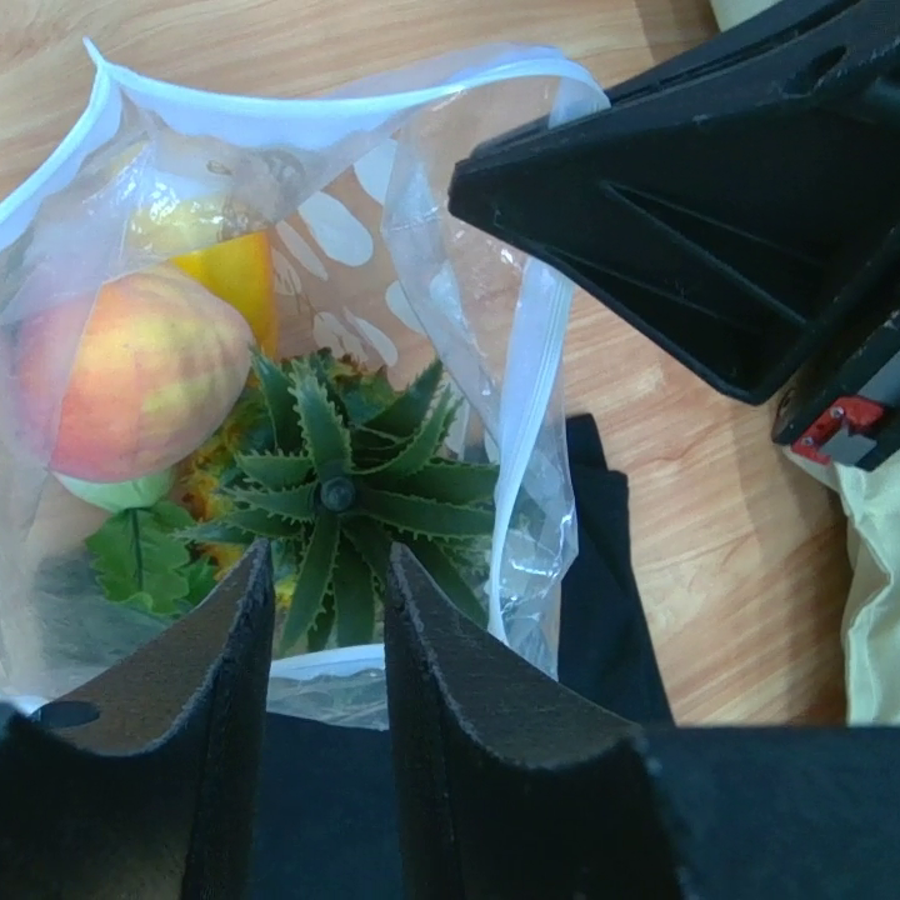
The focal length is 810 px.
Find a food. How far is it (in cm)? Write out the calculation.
Position in the image: (125, 404)
Endpoints: (24, 424), (249, 328)
Apparent span = sqrt((249 - 24)^2 + (424 - 328)^2) = 245 px
Actual span: about 7.3 cm
Distance = focal length * actual span / apparent span = 810 * 7.3 / 245 = 24.1 cm
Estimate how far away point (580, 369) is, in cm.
42.9
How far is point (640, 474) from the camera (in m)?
0.44
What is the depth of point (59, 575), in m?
0.32
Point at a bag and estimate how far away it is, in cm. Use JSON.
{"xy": [225, 304], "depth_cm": 25.2}
